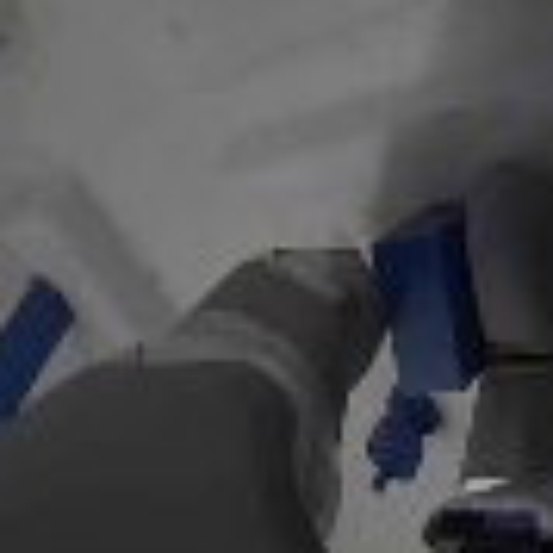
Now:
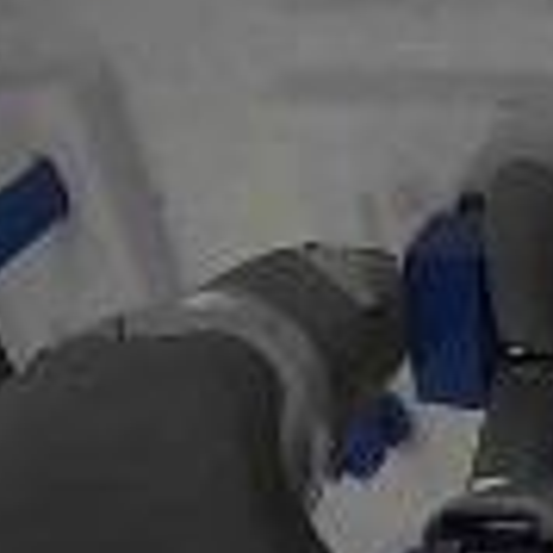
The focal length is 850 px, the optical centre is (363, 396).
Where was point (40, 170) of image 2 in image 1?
[38, 290]
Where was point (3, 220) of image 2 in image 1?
[18, 346]
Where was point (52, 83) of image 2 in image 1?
[27, 207]
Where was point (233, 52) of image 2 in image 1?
[182, 132]
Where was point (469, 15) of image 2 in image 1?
[390, 35]
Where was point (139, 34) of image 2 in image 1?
[92, 139]
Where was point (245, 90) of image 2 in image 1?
[204, 162]
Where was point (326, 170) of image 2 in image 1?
[297, 220]
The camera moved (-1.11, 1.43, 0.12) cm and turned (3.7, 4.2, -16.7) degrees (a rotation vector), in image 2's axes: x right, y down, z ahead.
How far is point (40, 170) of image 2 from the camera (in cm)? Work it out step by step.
In image 1: (38, 290)
Lens distortion: too large to triangulate
Estimated depth ≈ 23.5 cm
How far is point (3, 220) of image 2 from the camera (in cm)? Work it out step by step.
In image 1: (18, 346)
Lens distortion: too large to triangulate
Estimated depth ≈ 22.7 cm
